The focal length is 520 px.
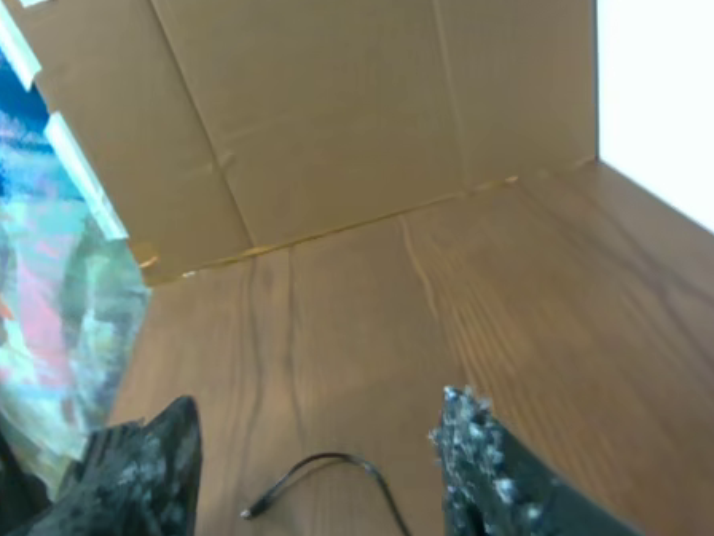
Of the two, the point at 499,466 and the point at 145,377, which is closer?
the point at 499,466

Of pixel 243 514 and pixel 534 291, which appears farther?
pixel 534 291

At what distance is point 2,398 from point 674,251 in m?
1.231

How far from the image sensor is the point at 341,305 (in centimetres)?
73.3

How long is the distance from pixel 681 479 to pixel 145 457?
0.487 m

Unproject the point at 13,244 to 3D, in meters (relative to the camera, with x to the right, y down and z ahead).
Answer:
(-0.615, -0.041, 0.869)

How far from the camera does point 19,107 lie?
75.3 cm

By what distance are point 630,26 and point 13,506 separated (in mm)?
878

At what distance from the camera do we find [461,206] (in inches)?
34.62

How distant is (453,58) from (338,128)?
200 millimetres

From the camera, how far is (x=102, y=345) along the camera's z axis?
3.262 ft

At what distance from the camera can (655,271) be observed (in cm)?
64.0

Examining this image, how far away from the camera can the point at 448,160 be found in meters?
0.872

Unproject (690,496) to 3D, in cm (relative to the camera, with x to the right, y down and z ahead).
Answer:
(25.7, 17.7, 42.5)

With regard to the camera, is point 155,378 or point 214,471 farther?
point 155,378

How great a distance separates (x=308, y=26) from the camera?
73.4 centimetres

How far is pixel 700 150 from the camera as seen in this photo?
2.148ft

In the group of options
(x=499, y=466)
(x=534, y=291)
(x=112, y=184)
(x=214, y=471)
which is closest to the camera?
(x=499, y=466)

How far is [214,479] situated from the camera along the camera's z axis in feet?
1.767

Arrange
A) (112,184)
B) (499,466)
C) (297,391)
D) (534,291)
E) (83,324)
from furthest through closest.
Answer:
(83,324)
(112,184)
(534,291)
(297,391)
(499,466)

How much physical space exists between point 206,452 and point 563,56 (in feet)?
2.461

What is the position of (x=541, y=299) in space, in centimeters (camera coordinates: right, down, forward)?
(22.1, 3.7, 65.0)

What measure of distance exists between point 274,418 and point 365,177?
0.443 meters
